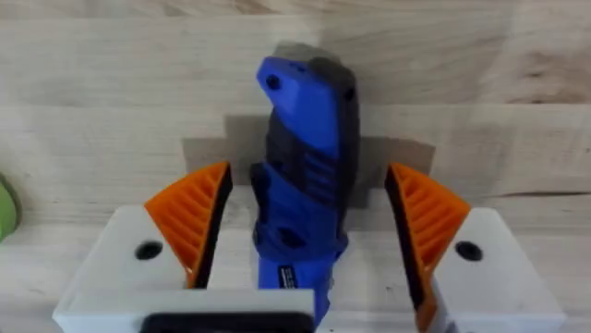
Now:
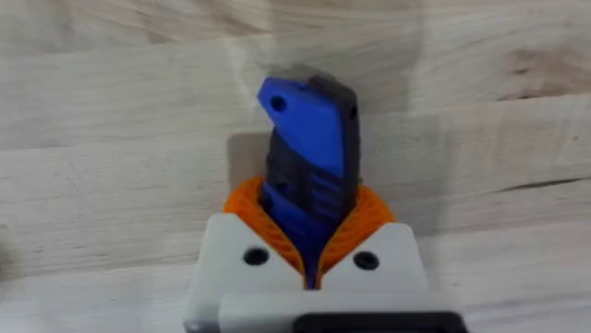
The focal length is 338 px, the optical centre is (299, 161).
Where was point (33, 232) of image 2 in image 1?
[52, 184]
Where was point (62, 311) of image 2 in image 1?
[73, 259]
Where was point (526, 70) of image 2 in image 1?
[541, 74]
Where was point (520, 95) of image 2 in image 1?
[532, 100]
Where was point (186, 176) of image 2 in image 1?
[191, 146]
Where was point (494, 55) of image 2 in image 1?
[507, 55]
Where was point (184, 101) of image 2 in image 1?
[194, 74]
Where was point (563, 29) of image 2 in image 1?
[585, 33]
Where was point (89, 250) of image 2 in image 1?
[100, 206]
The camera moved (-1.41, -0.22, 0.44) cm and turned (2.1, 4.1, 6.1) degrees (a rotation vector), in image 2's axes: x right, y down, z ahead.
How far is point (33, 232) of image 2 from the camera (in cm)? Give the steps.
Same point in image 1: (52, 184)
Lens distortion: small
Corrected for the turn = (52, 184) rotated by (-2.1, -4.1, -6.1) degrees = (16, 227)
Disparity in x = 16 - 33 = -17 px
Pixels from centre = 16 - 299 = -283 px
Depth = (focal length * move right - pixels from centre * move ahead) / disparity = (338 * (-1.41) - (-283) * 0.44) / (-17) = (-476.58 - (-124.52)) / (-17) = -352.06 / (-17) = 20.7 cm
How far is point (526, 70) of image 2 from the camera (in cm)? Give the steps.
Same point in image 1: (541, 74)
Lens distortion: small
Corrected for the turn = (541, 74) rotated by (-2.1, -4.1, -6.1) degrees = (495, 68)
Disparity in x = 495 - 526 = -31 px
Pixels from centre = 495 - 299 = 196 px
Depth = (focal length * move right - pixels from centre * move ahead) / disparity = (338 * (-1.41) - 196 * 0.44) / (-31) = (-476.58 - 86.24) / (-31) = -562.82 / (-31) = 18.2 cm
